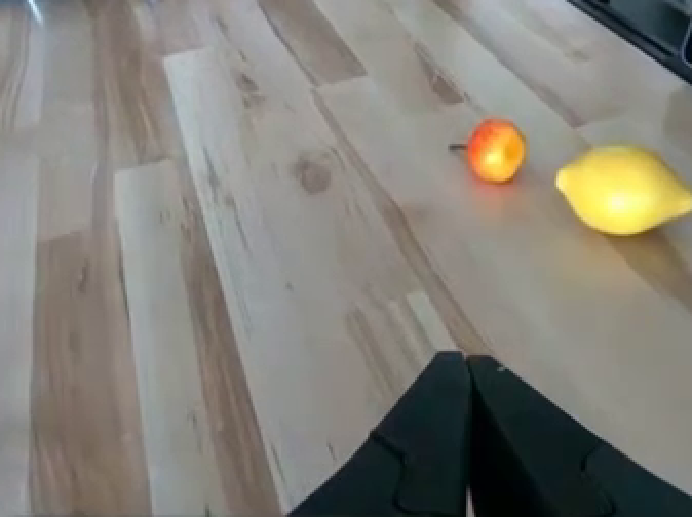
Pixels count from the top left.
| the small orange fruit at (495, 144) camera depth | 35.4 cm |
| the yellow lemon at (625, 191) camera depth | 30.8 cm |
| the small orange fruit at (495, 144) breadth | 3.1 cm |
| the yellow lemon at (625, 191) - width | 4.6 cm |
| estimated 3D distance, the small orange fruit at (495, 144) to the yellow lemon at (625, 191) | 7.7 cm |
